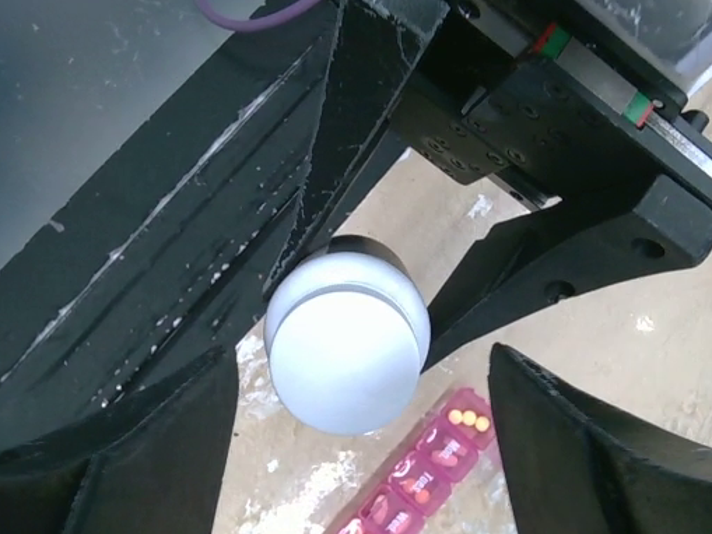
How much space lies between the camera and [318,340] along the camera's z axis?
138mm

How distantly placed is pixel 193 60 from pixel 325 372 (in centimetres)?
33.0

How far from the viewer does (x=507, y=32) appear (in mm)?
125

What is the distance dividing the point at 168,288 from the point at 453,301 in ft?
0.82

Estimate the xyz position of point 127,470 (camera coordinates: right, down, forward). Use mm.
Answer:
(-34, 30, 81)

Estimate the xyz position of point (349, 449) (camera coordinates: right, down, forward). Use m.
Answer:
(-0.005, 0.127, 0.378)

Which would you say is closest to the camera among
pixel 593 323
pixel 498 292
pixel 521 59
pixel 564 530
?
pixel 564 530

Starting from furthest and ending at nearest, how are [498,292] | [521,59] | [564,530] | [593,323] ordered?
1. [593,323]
2. [498,292]
3. [521,59]
4. [564,530]

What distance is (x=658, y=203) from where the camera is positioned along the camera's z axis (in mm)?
120

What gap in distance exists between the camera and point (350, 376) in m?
0.14

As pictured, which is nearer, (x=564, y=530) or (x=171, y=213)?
(x=564, y=530)

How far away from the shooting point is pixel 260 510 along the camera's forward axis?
14.44 inches

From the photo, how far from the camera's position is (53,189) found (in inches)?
14.81

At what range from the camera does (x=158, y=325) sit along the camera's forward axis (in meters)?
0.38

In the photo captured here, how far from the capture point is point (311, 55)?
0.41m

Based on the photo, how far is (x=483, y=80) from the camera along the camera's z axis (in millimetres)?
151

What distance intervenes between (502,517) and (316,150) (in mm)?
329

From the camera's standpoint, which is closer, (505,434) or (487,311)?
(505,434)

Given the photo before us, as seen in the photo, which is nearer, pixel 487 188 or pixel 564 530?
pixel 564 530

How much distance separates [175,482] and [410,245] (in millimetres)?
317

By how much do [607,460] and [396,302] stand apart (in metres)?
0.08

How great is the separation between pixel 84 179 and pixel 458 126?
0.30 m

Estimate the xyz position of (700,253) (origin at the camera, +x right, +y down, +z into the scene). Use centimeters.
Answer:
(7.7, -0.3, 12.0)
